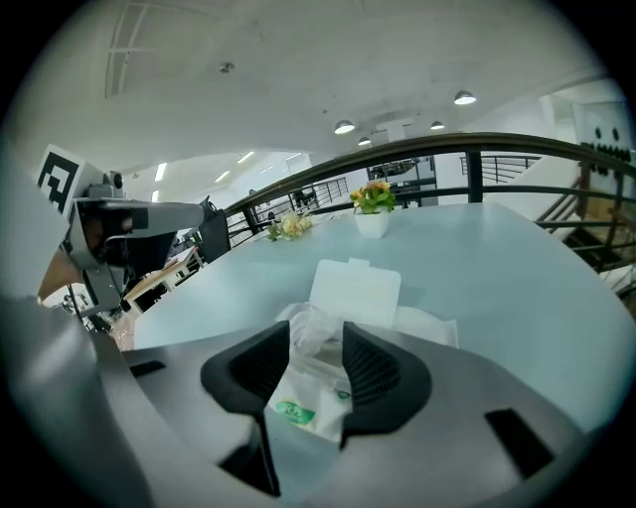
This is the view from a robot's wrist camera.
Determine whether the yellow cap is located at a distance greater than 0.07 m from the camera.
No yellow cap in view, so I can't say.
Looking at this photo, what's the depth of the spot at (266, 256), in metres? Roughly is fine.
0.48 m.
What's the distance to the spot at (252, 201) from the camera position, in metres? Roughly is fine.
1.00 m.
